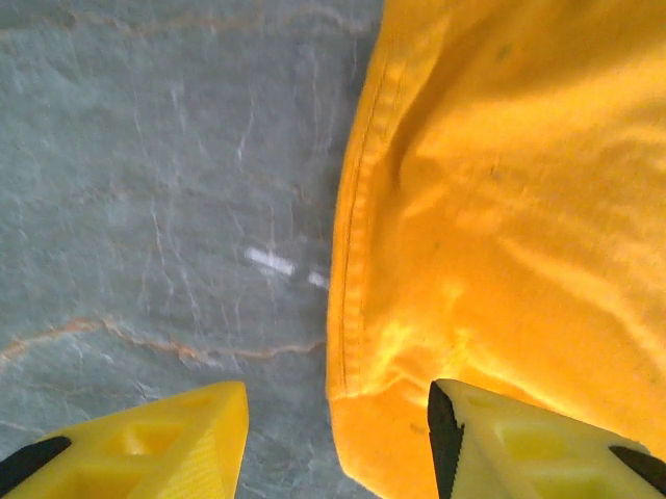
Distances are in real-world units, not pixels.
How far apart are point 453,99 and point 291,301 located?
94 mm

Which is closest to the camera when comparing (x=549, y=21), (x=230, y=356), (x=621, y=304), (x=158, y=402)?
(x=158, y=402)

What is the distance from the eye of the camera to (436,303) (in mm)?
143

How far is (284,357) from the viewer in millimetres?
174

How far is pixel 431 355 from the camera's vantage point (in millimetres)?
149

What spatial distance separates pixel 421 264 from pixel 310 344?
0.197 ft

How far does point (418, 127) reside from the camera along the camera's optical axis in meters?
0.129

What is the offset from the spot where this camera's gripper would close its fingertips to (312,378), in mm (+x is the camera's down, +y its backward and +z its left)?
(21, -83, 8)

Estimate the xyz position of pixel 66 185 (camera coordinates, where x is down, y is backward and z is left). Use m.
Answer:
(-0.025, -0.157, 0.101)

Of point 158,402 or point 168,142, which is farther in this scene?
point 168,142

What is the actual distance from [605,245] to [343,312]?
3.58 inches

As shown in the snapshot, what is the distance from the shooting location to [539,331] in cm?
14.6

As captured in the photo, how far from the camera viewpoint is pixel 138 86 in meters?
0.140

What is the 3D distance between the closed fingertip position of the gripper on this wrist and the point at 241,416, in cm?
2.2

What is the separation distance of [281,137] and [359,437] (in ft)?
0.402

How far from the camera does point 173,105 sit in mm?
140

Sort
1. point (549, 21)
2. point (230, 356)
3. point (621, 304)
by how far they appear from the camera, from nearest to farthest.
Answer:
point (549, 21) < point (621, 304) < point (230, 356)

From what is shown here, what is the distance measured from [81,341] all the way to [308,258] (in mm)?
116

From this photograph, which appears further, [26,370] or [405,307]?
[26,370]

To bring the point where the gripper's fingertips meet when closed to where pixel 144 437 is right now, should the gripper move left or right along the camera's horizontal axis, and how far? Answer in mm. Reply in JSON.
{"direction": "left", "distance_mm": 35}

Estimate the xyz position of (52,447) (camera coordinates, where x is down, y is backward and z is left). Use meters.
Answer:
(0.031, -0.065, 0.044)

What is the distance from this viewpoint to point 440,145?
129 millimetres

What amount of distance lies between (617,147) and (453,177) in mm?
49

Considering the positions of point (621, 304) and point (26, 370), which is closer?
point (621, 304)

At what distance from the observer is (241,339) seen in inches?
6.83

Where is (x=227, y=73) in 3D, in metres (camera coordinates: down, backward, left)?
(-0.058, -0.134, 0.033)

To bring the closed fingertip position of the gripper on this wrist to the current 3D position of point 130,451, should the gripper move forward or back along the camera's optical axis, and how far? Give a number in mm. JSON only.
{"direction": "back", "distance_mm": 19}
